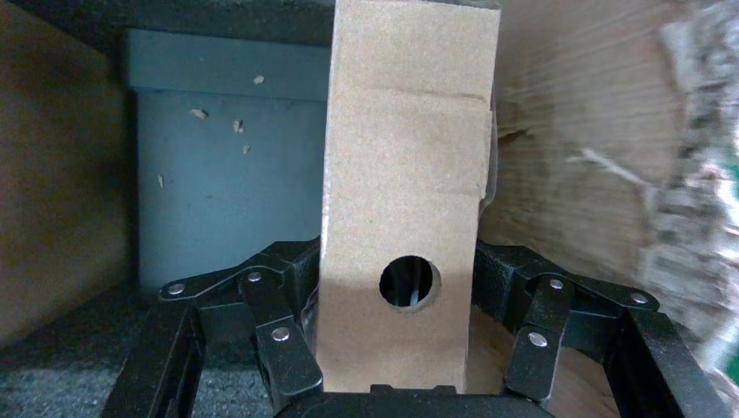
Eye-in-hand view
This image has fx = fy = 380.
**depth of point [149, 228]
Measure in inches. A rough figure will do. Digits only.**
11

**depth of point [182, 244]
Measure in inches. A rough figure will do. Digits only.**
11

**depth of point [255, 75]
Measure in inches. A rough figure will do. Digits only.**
10

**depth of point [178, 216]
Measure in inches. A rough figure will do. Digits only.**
11

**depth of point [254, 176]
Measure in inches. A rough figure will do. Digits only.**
11

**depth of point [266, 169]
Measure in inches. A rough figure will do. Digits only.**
11

